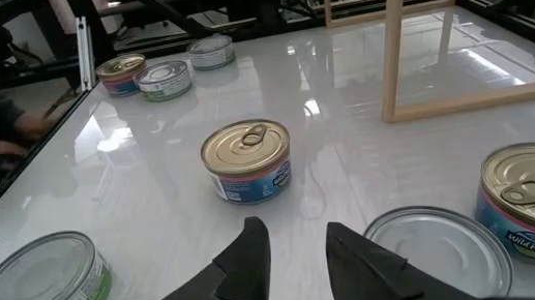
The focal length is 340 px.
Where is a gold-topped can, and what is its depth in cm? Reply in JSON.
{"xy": [116, 71], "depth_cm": 56.1}
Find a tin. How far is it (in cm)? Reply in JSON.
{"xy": [57, 271], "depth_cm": 24.7}
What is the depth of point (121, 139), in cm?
46.8
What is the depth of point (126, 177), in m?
0.392
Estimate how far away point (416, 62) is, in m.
0.495
